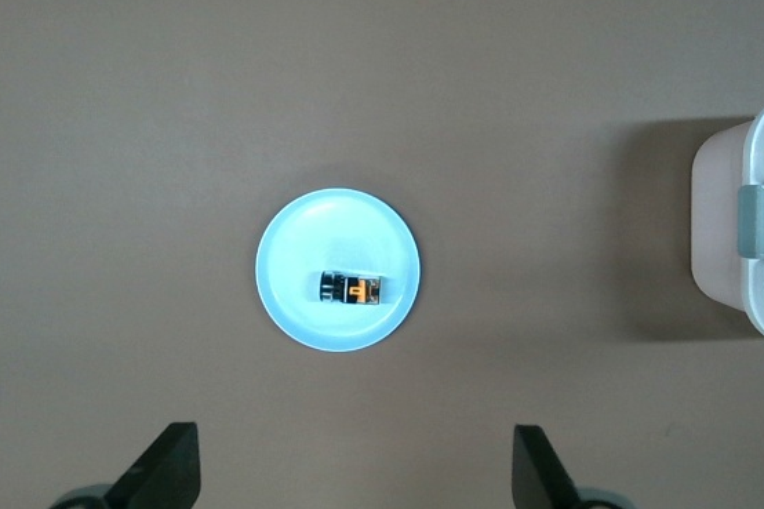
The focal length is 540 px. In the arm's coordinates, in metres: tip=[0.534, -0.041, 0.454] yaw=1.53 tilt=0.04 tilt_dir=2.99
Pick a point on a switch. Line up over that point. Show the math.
Switch: pixel (353, 288)
Going straight down, the gripper lands at: (379, 290)
Gap right in the image ≈ -0.028 m
Gap up in the image ≈ 0.003 m
Image right, in the arm's axes = (cos(yaw), sin(yaw)) = (cos(1.53), sin(1.53)) = (0.041, 0.999)
Image up, in the arm's axes = (-sin(yaw), cos(yaw)) = (-0.999, 0.041)
Move = gap right × image right + gap up × image up = -0.028 × (0.041, 0.999) + 0.003 × (-0.999, 0.041) = (-0.004, -0.028) m
Goal = tip + move = (0.534, -0.041) + (-0.004, -0.028) = (0.530, -0.069) m
Distance to move = √((-0.004)² + (-0.028)²) = 0.028 m
Already lined up (within 0.02 m)? 0.028 ≥ 0.02, so no
